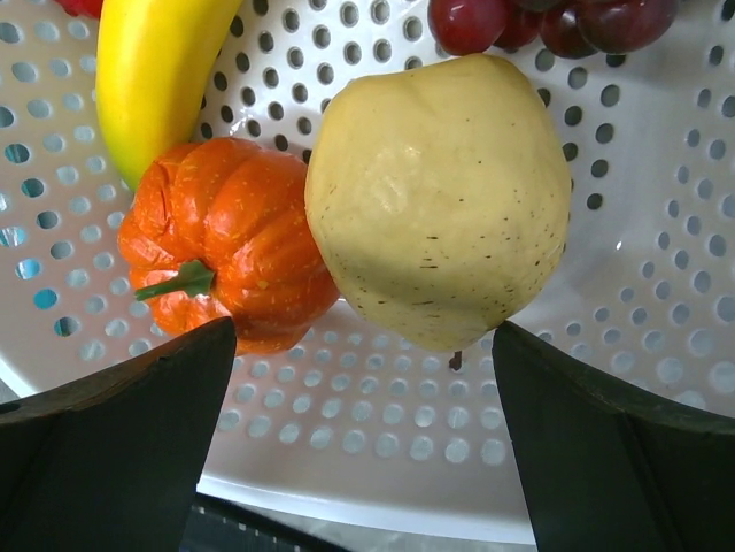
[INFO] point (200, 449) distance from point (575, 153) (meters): 0.153
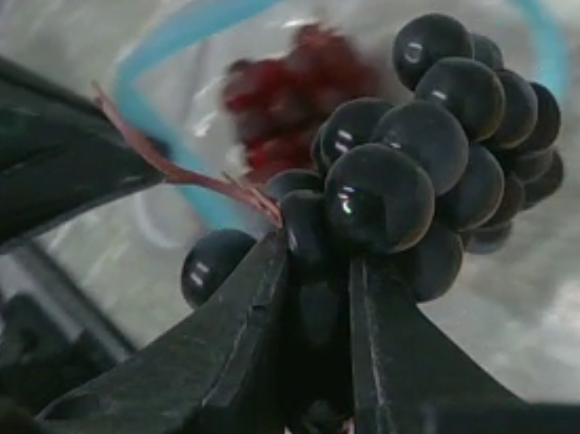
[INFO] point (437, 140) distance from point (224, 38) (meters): 0.403
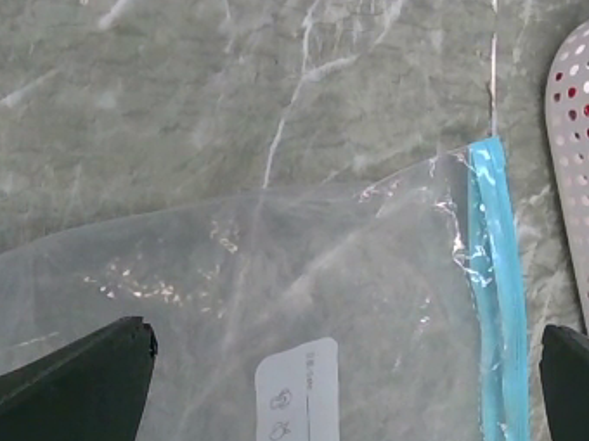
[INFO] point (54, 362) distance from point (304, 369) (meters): 0.177
